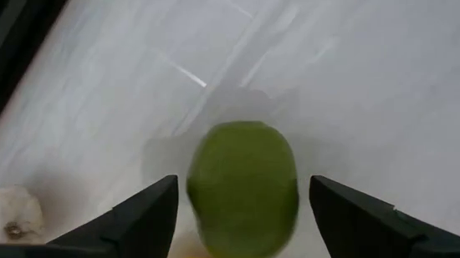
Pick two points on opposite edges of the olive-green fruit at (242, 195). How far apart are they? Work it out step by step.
True size ~ 3.9 cm
Endpoints: (190, 201), (297, 190)
Size in pixels = sqrt((297 - 190)**2 + (201 - 190)**2) = 108 px
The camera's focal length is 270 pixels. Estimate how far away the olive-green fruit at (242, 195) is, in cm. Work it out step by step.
Depth = focal length * true size / size in pixels = 270 * 3.9 / 108 = 9.8 cm
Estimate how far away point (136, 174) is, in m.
0.136
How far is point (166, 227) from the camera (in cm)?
8.8
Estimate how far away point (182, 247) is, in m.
0.138
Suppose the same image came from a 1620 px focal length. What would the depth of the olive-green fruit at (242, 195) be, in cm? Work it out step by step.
Depth = focal length * true size / size in pixels = 1620 * 3.9 / 108 = 58.5 cm
